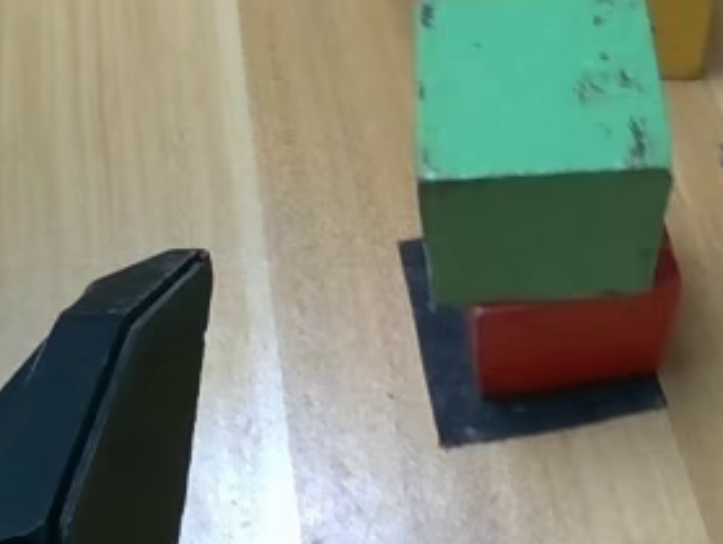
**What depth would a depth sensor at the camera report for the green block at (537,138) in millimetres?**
158 mm

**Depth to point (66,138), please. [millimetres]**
273 mm

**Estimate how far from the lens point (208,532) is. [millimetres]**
212 mm

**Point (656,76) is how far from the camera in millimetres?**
162 mm

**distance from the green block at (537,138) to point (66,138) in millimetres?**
156 mm

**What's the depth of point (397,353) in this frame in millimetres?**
228 mm

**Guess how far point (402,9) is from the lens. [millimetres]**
283 mm

